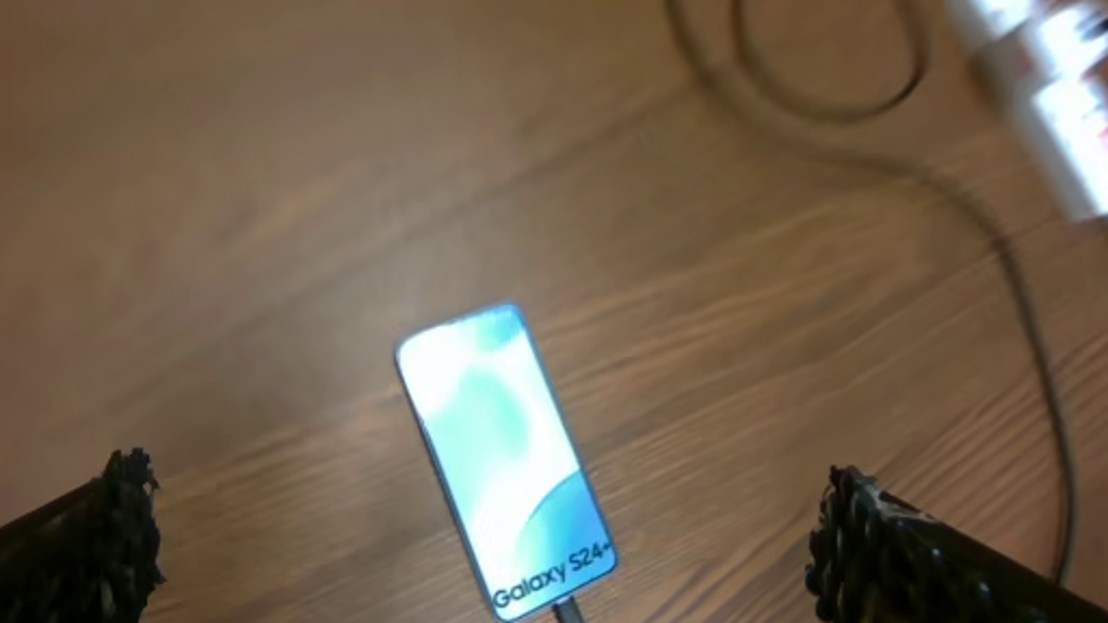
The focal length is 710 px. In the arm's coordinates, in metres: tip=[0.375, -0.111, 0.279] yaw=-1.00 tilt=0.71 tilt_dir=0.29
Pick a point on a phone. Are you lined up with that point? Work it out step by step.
Phone: at (520, 496)
Going straight down, the gripper lands at: (361, 443)
Error right in the picture ~ 0.086 m
Error up in the picture ~ -0.027 m
Picture right, in the arm's axes = (cos(yaw), sin(yaw)) = (cos(-1.00), sin(-1.00)) = (0.540, -0.841)
Picture up, in the arm's axes = (-sin(yaw), cos(yaw)) = (0.841, 0.540)
Move = error right * picture right + error up * picture up = 0.086 * (0.540, -0.841) + (-0.027) * (0.841, 0.540) = (0.024, -0.087) m
New position = tip + move = (0.375, -0.111) + (0.024, -0.087) = (0.399, -0.198) m
Distance to move = sqrt(0.024**2 + (-0.087)**2) = 0.090 m
Lined up (within 0.02 m)? 0.090 >= 0.02, so no
